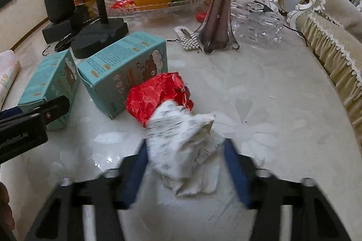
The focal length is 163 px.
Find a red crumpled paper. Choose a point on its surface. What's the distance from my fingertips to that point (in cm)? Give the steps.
Where the fingertips would meet: pixel (189, 145), depth ≈ 12.9 cm
Red crumpled paper: pixel (156, 95), depth ≈ 12.7 cm
Ahead = object depth − fingertip depth = 12.7 − 12.9 = -0.2 cm
Right of the fingertips ≈ -2.6 cm
Down from the fingertips ≈ -4.0 cm
Distance = √(ahead² + right² + down²) = √((-0.2)² + (-2.6)² + (-4.0)²) = 4.8 cm
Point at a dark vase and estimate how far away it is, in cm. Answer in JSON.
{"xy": [219, 6], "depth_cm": 20.5}
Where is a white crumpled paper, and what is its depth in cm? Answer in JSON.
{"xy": [182, 146], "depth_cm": 10.1}
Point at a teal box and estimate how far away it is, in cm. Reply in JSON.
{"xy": [121, 69], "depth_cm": 13.5}
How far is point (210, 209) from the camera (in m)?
0.101
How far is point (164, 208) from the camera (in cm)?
10.1
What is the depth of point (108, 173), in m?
0.071
